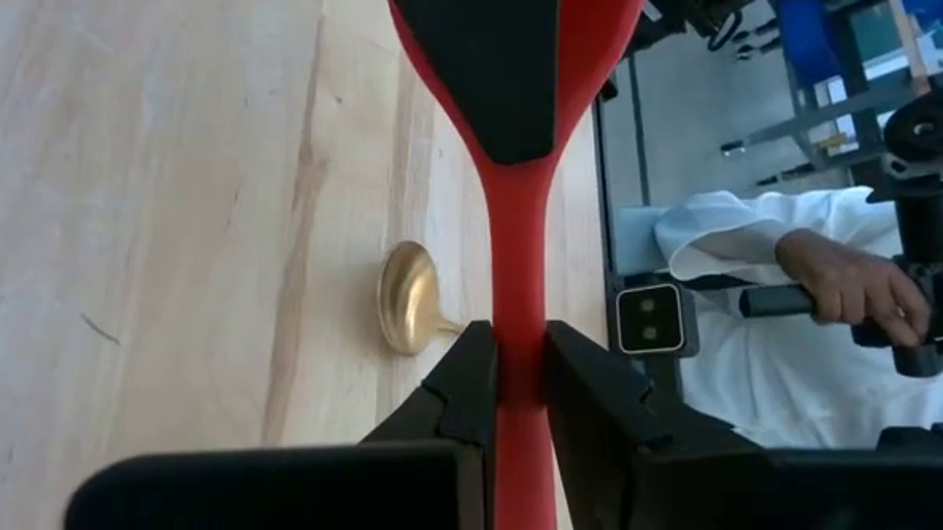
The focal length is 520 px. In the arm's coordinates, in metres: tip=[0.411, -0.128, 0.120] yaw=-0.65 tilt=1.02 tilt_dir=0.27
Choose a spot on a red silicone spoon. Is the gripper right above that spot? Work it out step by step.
Red silicone spoon: pixel (515, 62)
Where the gripper would land: (274, 390)
Offset right in the picture ~ -0.034 m (measured in the arm's xy plane; from this camera angle, the point appears right of the landing spot)
Offset up in the picture ~ 0.033 m
Picture right, in the arm's axes = (cos(yaw), sin(yaw)) = (cos(-0.65), sin(-0.65)) = (0.796, -0.605)
Picture up, in the arm's axes = (-sin(yaw), cos(yaw)) = (0.605, 0.796)
Move = offset right * picture right + offset up * picture up = -0.034 * (0.796, -0.605) + 0.033 * (0.605, 0.796) = (-0.007, 0.047) m
Goal = tip + move = (0.411, -0.128) + (-0.007, 0.047) = (0.404, -0.081) m
Length of the move = sqrt((-0.007)**2 + 0.047**2) = 0.048 m
Lined up (within 0.02 m)? 0.048 >= 0.02, so no
